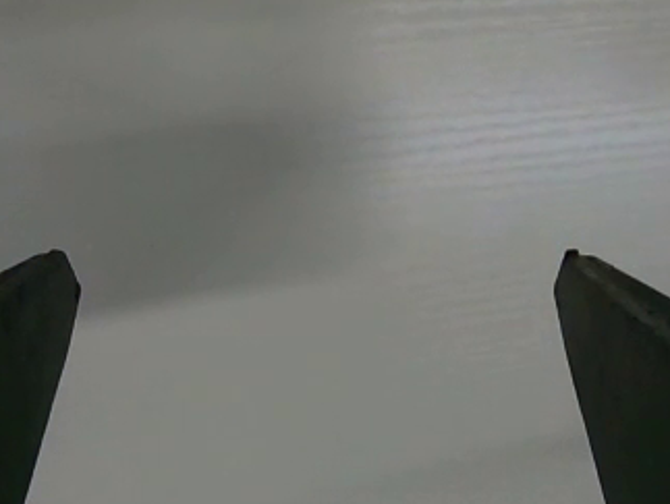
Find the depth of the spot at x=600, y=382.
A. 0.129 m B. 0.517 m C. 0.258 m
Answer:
A.
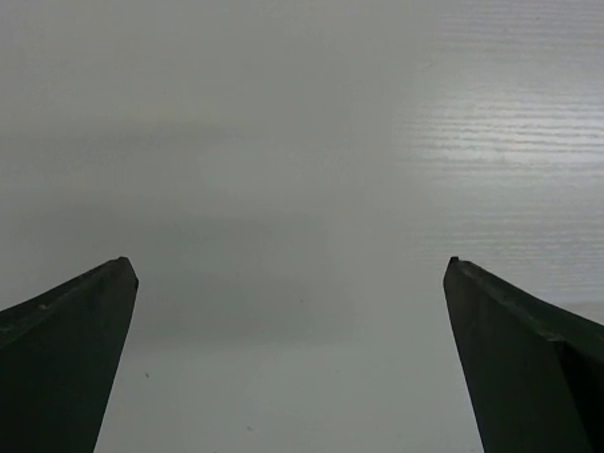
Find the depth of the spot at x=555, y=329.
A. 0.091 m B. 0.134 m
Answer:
A.
